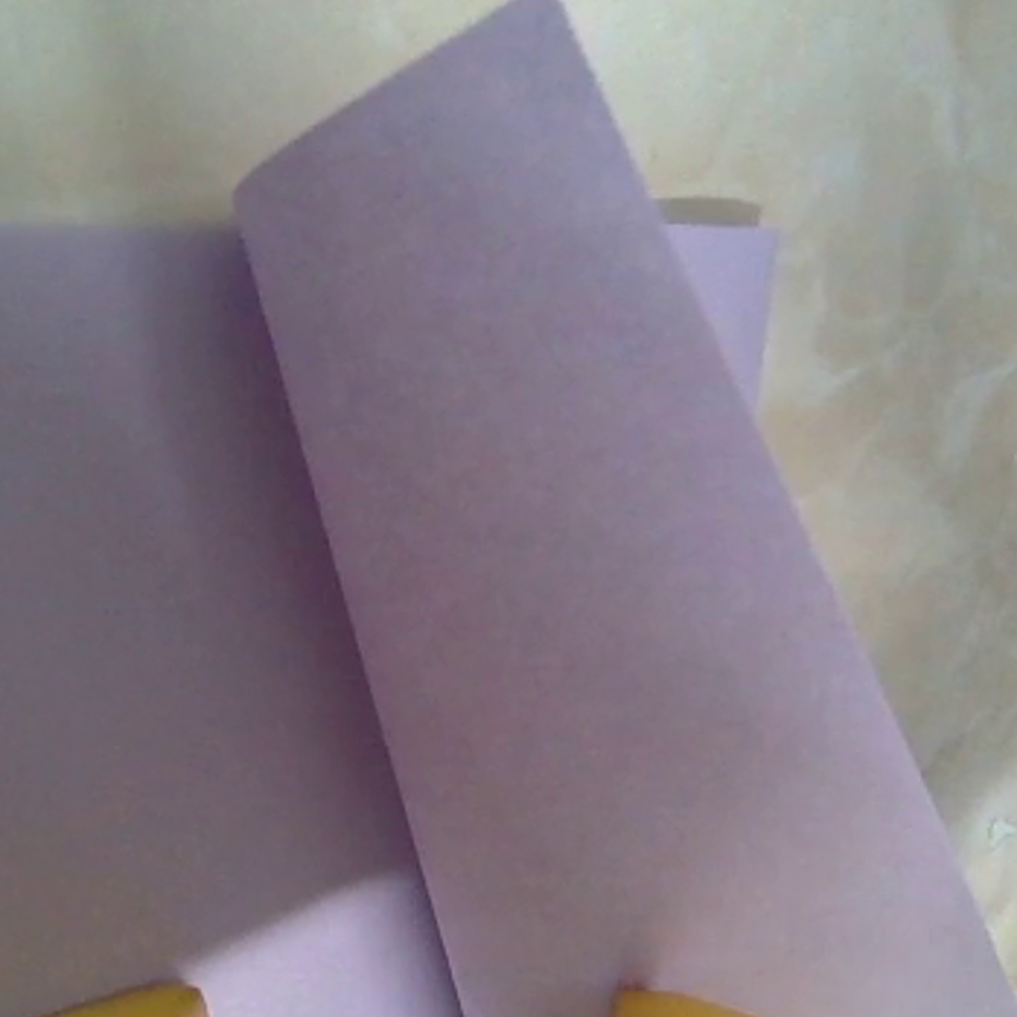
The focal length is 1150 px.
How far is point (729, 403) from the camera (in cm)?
7.5
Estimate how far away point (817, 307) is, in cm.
13.0
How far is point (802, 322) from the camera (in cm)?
12.9
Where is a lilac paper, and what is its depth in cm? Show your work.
Pixel: (662, 791)
Endpoints: (387, 732), (807, 552)
Span in pixels = sqrt((807 - 387)**2 + (732 - 552)**2) = 457 px
Real span ~ 3.4 cm
Depth = focal length * real span / span in pixels = 1150 * 3.4 / 457 = 8.6 cm
